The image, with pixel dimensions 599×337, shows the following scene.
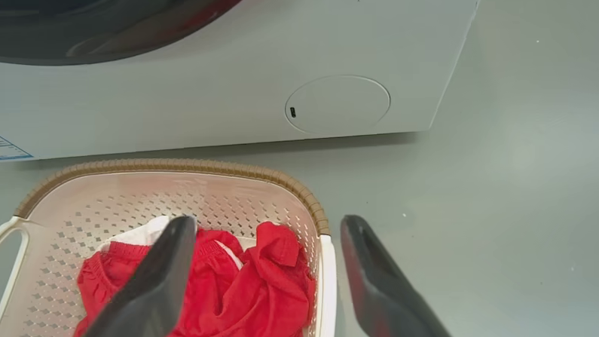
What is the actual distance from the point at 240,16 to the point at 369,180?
241mm

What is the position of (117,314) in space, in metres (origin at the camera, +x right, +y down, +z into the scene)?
(-0.038, 0.031, 0.073)

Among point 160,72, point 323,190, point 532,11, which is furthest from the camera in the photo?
point 532,11

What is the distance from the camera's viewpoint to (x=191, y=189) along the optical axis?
13.73 inches

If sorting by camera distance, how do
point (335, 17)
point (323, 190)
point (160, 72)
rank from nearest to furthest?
1. point (335, 17)
2. point (160, 72)
3. point (323, 190)

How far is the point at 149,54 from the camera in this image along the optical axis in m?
0.337

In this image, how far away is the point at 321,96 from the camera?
387 millimetres

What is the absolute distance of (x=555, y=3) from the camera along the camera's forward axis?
1.818 feet

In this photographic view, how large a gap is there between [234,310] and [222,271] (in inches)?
1.76

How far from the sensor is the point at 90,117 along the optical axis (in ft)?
1.390

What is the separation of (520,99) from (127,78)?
457mm

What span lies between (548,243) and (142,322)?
440 millimetres

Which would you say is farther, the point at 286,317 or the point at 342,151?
the point at 342,151

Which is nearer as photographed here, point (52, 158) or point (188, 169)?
point (188, 169)

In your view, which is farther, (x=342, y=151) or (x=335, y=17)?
(x=342, y=151)

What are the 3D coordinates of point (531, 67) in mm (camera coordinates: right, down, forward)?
(298, -128, 507)

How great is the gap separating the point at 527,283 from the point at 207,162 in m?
0.342

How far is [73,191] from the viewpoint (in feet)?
1.153

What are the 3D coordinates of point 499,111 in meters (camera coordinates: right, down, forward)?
(0.246, -0.069, 0.481)

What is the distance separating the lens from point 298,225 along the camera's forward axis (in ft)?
1.121

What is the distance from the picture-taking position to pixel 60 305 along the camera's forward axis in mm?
356

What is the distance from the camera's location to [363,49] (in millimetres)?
336

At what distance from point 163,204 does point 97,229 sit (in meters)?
0.084
